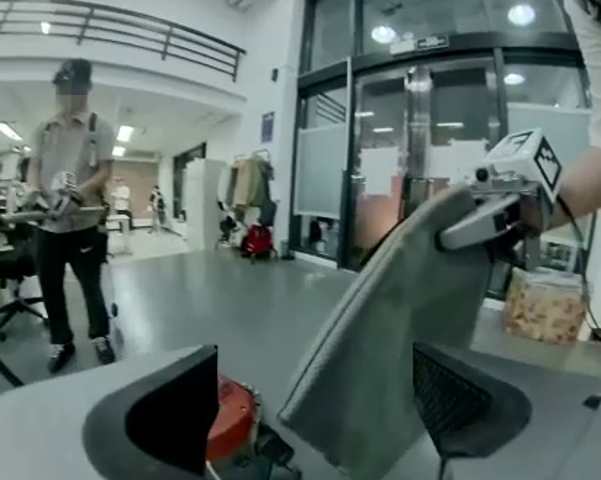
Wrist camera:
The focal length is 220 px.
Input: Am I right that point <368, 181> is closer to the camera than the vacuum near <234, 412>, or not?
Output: no
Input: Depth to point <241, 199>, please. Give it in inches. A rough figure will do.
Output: 114 in
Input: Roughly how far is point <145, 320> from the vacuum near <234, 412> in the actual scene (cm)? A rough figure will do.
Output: 155 cm
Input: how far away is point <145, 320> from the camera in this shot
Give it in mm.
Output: 1511 mm
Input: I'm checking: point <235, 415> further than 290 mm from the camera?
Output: yes
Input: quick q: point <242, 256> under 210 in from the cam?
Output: yes
